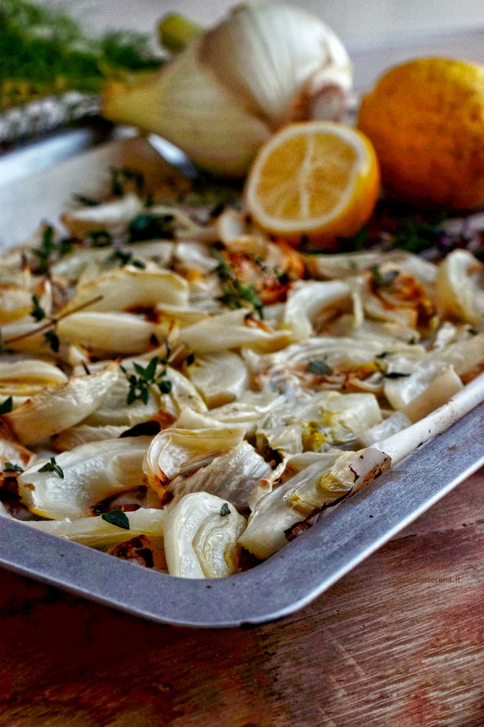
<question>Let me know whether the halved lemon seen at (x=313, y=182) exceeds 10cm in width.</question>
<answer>No.</answer>
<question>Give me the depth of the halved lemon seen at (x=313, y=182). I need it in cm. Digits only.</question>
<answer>49.4</answer>
